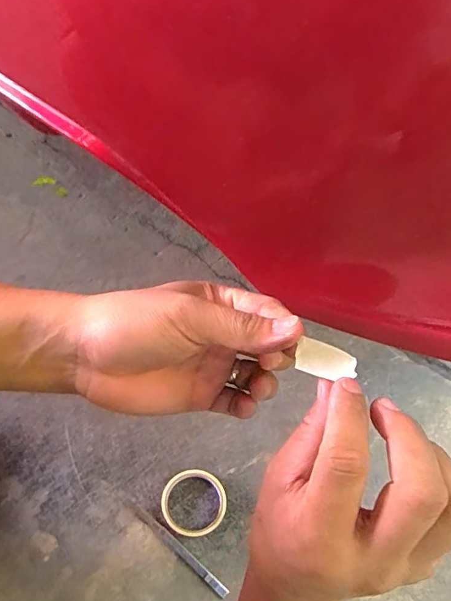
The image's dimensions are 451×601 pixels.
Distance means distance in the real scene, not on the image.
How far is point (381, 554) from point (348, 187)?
0.719 ft

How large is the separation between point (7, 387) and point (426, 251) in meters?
0.275

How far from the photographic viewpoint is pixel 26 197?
906 mm

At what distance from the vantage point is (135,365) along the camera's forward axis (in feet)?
0.825

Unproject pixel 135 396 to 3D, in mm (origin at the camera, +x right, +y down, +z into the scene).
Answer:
(-56, 61, 274)

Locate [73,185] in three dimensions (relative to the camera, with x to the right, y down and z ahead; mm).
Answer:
(-299, -213, 932)

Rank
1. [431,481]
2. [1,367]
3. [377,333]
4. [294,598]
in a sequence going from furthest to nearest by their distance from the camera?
[377,333] → [1,367] → [294,598] → [431,481]

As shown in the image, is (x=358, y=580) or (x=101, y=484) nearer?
(x=358, y=580)

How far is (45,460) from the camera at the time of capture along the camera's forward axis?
647mm

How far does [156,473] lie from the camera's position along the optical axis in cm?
64.3

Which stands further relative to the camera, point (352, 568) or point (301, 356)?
point (301, 356)

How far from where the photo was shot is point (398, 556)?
186 mm

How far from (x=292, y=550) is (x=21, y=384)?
0.612ft

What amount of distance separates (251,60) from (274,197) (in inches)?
3.23

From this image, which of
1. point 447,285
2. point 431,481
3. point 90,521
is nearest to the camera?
point 431,481

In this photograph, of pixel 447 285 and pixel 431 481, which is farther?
pixel 447 285

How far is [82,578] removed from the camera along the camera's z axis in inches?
22.38

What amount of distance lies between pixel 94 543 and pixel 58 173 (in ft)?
2.303

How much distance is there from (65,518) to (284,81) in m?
0.597

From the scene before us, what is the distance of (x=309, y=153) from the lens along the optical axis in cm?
31.2

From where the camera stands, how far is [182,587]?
0.565m

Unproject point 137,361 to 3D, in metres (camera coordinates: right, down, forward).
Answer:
(-0.049, 0.036, 0.249)

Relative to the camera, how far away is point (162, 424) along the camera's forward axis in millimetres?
682
